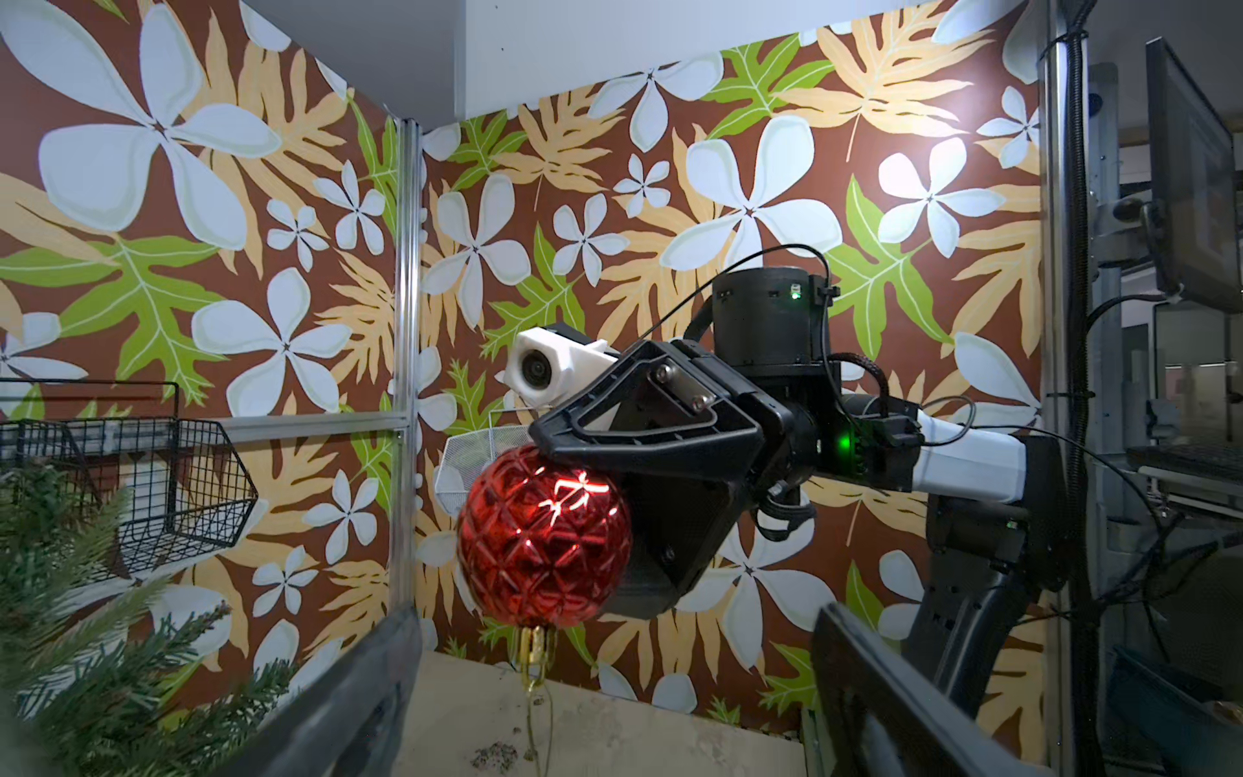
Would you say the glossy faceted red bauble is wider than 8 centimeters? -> no
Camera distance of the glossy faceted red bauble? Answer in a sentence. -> The z-distance from the camera to the glossy faceted red bauble is 12.5 centimeters.
